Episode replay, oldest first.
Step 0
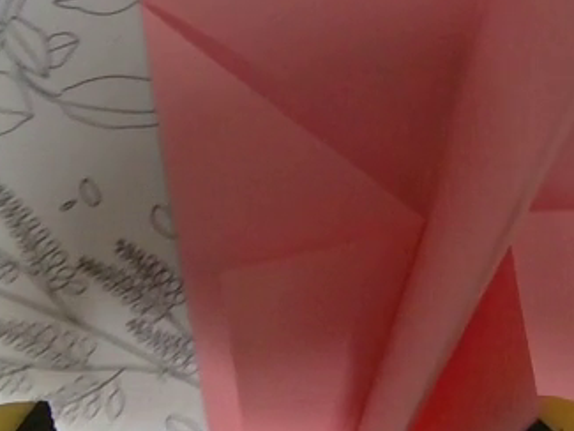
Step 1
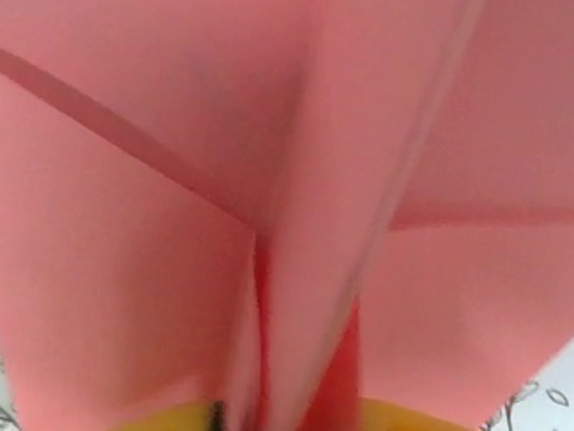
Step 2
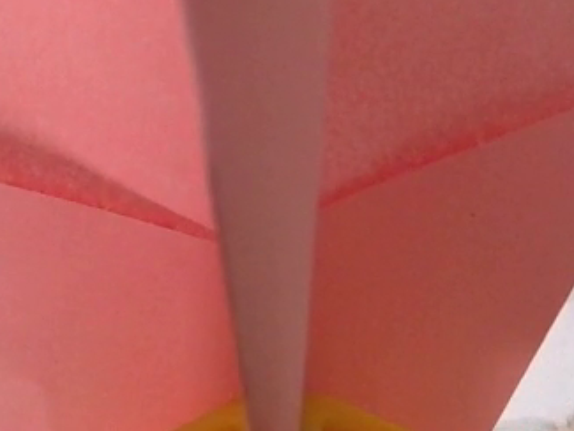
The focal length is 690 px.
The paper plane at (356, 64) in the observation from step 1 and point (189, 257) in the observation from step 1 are 4 cm apart.
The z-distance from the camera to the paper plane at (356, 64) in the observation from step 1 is 9 cm.
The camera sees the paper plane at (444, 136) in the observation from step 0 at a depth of 12 cm.
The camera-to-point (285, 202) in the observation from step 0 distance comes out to 12 cm.
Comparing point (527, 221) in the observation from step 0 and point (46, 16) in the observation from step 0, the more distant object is point (527, 221) in the observation from step 0.
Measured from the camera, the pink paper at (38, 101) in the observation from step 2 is 7 cm away.
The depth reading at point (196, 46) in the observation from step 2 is 7 cm.
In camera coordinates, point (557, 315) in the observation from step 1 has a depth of 13 cm.
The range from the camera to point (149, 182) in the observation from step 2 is 7 cm.
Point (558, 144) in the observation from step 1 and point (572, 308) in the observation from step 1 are 3 cm apart.
